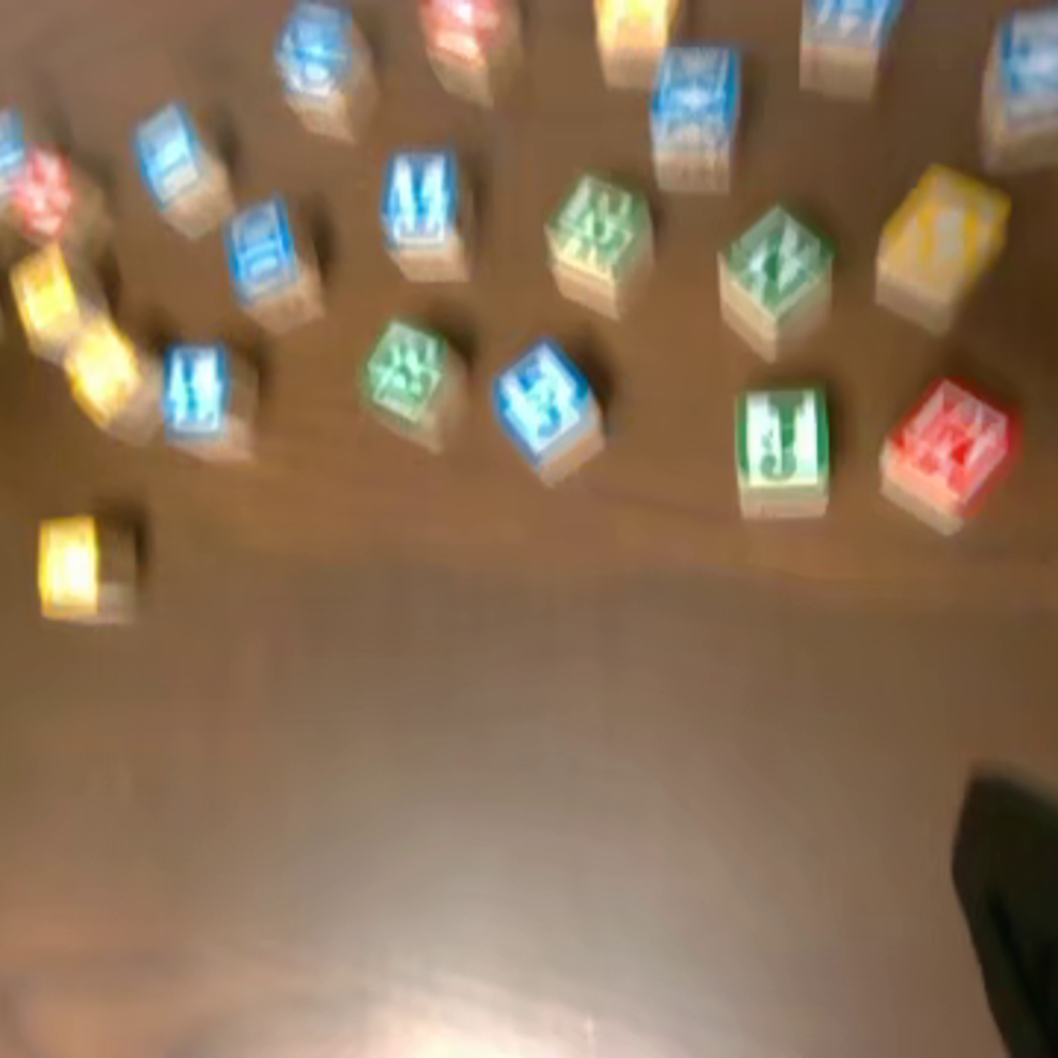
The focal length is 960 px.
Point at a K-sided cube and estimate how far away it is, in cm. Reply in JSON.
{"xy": [938, 248], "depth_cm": 32.4}
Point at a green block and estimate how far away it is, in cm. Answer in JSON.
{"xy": [601, 224], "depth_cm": 36.6}
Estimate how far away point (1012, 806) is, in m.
0.084
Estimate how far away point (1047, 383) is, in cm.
33.1
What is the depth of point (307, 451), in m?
0.421
